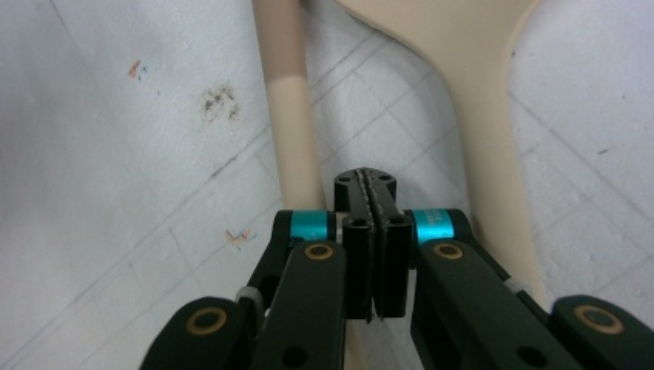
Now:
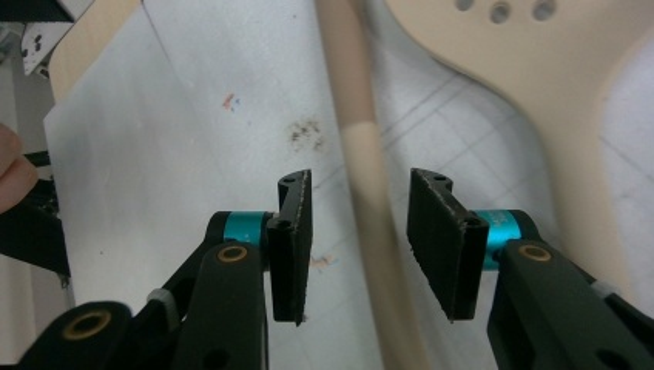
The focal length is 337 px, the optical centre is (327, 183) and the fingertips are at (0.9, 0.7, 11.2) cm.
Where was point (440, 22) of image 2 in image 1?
out of view
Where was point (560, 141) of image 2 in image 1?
[470, 97]
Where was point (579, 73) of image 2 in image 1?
[488, 27]
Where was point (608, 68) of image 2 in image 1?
[514, 21]
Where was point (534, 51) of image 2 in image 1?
[447, 5]
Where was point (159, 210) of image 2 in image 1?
[61, 195]
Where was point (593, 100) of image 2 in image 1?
[501, 56]
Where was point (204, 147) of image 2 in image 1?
[109, 121]
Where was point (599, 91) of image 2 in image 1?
[506, 47]
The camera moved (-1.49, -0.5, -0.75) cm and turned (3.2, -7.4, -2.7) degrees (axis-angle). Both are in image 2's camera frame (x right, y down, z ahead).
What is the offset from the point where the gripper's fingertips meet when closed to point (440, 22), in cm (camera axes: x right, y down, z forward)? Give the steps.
Match in image 1: out of view, so can't triangulate
Depth ≈ 12.1 cm
Right of the camera = (x − centre x) × depth ÷ focal length = (440 − 327) × 12.1 ÷ 337 = 4.1 cm
Down from the camera = (y − centre y) × depth ÷ focal length = (22 − 183) × 12.1 ÷ 337 = -5.8 cm
Offset = (right, down, depth) − fingertips = (4.1, -5.8, 12.1) − (0.9, 0.7, 11.2) = (3.2, -6.5, 0.9) cm
Is that point where the fingertips would close? no
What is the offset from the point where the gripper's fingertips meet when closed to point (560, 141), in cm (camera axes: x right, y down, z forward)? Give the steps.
Match in image 1: (470, 97)
Lens distortion: small
With the camera's turn undone = (470, 97) rotated by (-3.2, 7.4, 2.7) degrees = (526, 120)
Shift in x = 526 − 560 = -34 px
Pixels from centre = 526 − 327 = 199 px
Depth = (focal length × move right − pixels from centre × move ahead) ÷ shift = (337 × (-1.49) − 199 × (-0.75)) ÷ (-34) = (-502.13 − (-149.25)) ÷ (-34) = -352.88 ÷ (-34) = 10.4 cm
Right of the camera = (x − centre x) × depth ÷ focal length = (560 − 327) × 10.4 ÷ 337 = 7.2 cm
Down from the camera = (y − centre y) × depth ÷ focal length = (141 − 183) × 10.4 ÷ 337 = -1.3 cm
Offset = (right, down, depth) − fingertips = (7.2, -1.3, 10.4) − (0.9, 0.7, 11.2) = (6.3, -2.0, -0.8) cm
Is that point where the fingertips would close? no
